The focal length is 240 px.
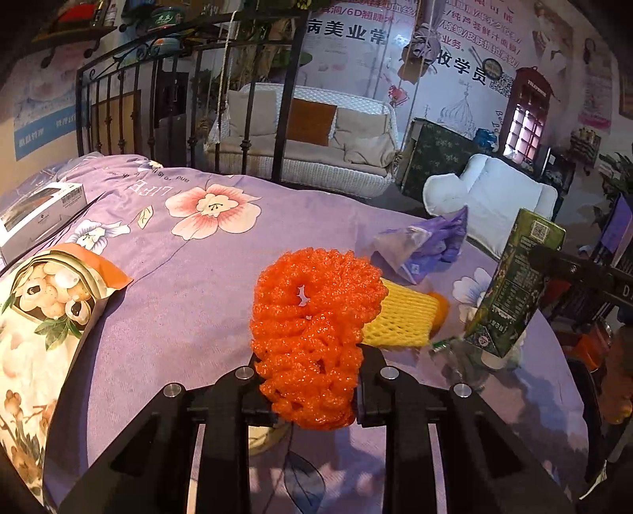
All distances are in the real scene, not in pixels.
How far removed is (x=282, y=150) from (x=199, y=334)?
27.21 inches

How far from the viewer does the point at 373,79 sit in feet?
5.930

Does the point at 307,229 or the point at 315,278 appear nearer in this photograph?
the point at 315,278

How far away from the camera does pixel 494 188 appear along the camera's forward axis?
137.7 centimetres

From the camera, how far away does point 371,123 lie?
55.79 inches

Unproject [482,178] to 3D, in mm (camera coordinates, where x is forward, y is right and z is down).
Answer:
(1444, 1239, -661)

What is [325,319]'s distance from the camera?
84 millimetres

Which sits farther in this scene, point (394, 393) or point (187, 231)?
point (187, 231)

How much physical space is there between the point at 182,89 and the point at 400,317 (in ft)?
5.940

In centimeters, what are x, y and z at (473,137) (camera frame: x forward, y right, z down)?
(192.3, 164.7, -135.9)

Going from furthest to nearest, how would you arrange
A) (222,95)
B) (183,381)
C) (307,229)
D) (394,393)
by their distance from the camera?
(222,95)
(307,229)
(183,381)
(394,393)

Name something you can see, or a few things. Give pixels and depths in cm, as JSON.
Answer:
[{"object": "purple floral bedspread", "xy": [190, 284], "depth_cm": 23.4}]

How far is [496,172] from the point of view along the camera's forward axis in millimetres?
1383

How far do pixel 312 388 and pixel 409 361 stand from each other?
0.182 m

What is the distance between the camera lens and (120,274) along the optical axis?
21.1 centimetres

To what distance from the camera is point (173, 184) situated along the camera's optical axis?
407 millimetres

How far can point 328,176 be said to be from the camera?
4.056ft

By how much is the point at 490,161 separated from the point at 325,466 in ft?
6.912
